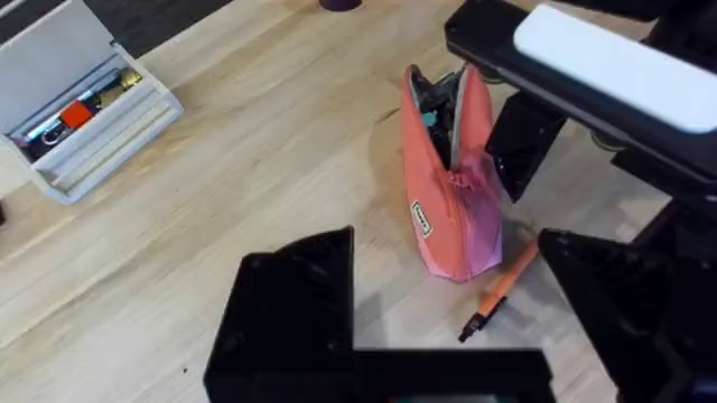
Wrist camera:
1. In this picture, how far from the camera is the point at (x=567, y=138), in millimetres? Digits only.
474
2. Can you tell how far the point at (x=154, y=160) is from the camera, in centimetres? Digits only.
51.4
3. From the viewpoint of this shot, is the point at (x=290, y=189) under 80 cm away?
Yes.
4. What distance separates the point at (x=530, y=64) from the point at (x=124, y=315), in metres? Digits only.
0.454
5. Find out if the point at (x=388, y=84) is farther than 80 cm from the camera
No.
